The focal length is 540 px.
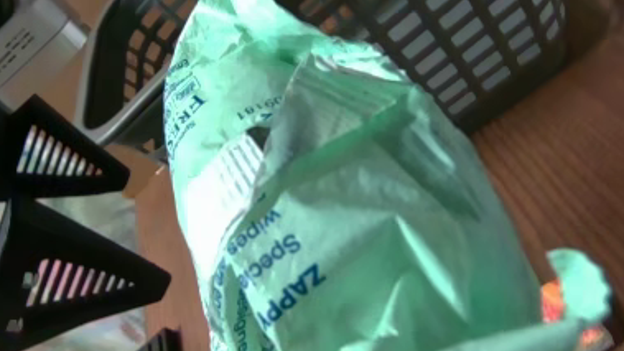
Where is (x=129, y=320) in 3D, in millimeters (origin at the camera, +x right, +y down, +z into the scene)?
(-415, 328, 1175)

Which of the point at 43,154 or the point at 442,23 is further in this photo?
the point at 442,23

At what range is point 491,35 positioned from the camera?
456 millimetres

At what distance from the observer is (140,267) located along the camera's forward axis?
21.5 cm

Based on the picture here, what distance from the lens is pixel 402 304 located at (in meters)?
0.07

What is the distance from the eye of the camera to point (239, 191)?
0.08m

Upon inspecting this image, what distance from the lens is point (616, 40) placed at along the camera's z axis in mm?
496

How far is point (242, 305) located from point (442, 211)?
31 mm

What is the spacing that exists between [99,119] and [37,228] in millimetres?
318

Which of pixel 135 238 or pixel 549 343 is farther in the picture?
pixel 135 238

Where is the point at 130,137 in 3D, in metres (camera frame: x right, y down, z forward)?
(-0.145, -0.030, 0.421)

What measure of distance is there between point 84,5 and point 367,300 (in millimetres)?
821

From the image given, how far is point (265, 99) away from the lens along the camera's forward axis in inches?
3.52

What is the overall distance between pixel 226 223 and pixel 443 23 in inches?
15.59

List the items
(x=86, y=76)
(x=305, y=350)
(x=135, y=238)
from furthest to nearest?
(x=135, y=238) > (x=86, y=76) > (x=305, y=350)

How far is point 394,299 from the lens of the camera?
70mm

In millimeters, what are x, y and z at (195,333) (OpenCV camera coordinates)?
(-147, 198, 652)

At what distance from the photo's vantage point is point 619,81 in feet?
1.55

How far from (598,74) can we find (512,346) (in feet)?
1.62

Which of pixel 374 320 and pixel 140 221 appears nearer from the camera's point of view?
pixel 374 320

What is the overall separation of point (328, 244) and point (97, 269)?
0.531ft

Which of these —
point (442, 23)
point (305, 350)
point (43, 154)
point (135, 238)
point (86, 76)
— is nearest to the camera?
point (305, 350)

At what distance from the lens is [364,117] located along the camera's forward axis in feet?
0.27
